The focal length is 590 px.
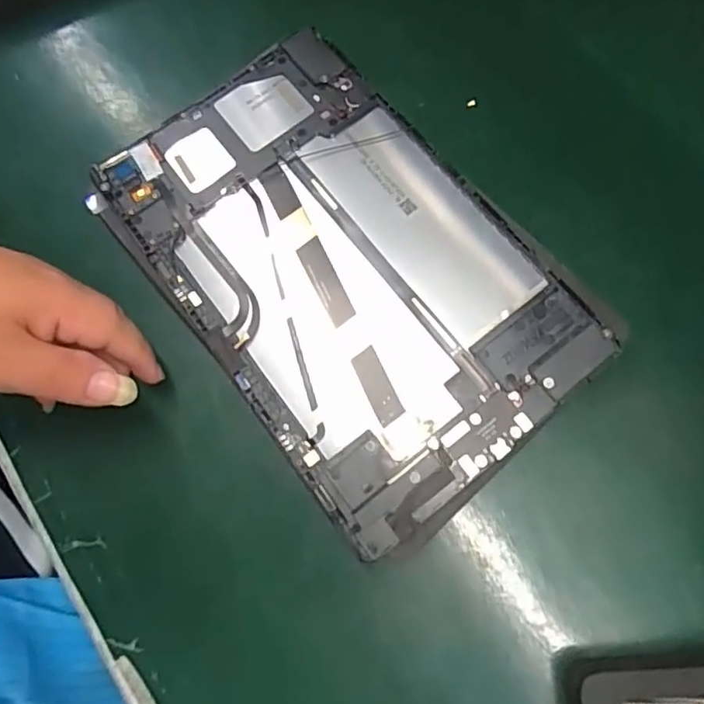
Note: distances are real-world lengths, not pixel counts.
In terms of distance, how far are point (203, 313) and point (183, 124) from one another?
108 millimetres

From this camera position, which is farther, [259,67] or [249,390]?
[259,67]

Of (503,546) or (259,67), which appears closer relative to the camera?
(503,546)

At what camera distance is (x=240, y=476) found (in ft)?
0.956

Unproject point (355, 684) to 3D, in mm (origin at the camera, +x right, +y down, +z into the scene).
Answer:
(1, 144, 280)

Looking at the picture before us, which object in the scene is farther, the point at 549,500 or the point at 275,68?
the point at 275,68

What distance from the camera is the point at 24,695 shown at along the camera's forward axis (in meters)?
0.266

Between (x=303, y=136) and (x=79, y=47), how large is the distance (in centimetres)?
19.2

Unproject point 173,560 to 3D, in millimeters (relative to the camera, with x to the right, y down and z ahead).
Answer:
(-84, 96, 292)

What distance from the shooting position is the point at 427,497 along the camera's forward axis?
10.41 inches

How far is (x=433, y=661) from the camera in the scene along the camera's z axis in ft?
0.914

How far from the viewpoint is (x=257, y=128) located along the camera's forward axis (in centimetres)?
30.5

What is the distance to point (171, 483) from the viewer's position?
0.299m

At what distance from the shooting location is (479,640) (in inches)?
10.93

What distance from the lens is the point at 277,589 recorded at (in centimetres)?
28.9

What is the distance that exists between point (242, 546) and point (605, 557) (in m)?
0.166

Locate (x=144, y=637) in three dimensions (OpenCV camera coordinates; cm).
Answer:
(-9.4, 12.7, 28.6)

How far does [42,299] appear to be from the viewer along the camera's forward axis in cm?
24.7

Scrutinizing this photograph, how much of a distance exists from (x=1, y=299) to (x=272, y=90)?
17.4 centimetres

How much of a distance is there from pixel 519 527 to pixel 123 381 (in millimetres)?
190

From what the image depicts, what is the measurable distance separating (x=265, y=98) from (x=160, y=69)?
0.155m
